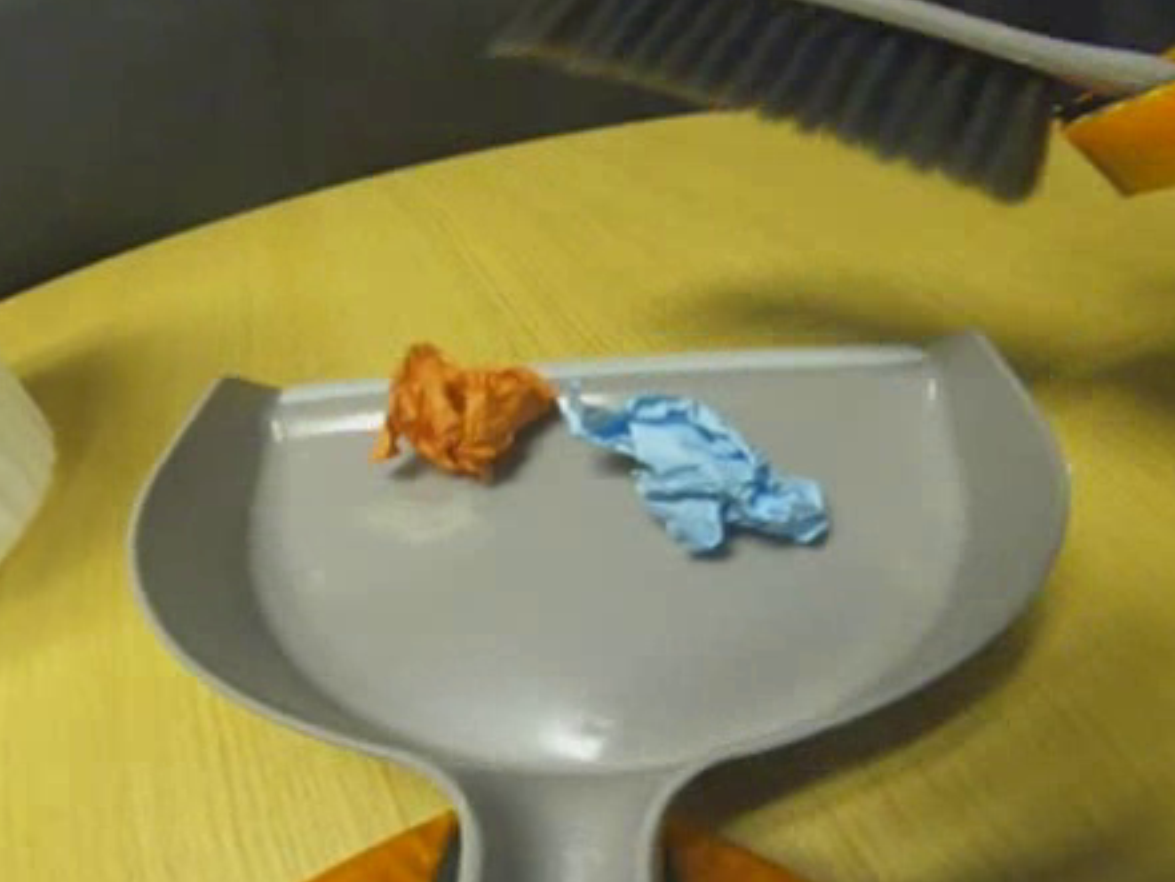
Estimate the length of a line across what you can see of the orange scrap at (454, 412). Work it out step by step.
True size ~ 4.0 cm
Edge pixels: (388, 398), (531, 430)
Apparent size = sqrt((531 - 388)**2 + (430 - 398)**2) = 147 px
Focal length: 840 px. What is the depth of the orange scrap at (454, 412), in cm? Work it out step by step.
Depth = focal length * true size / apparent size = 840 * 4.0 / 147 = 22.9 cm
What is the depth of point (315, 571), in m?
0.205
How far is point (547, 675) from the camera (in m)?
0.182
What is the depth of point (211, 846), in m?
0.160
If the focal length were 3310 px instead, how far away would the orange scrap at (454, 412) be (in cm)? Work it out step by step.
Depth = focal length * true size / apparent size = 3310 * 4.0 / 147 = 90.1 cm
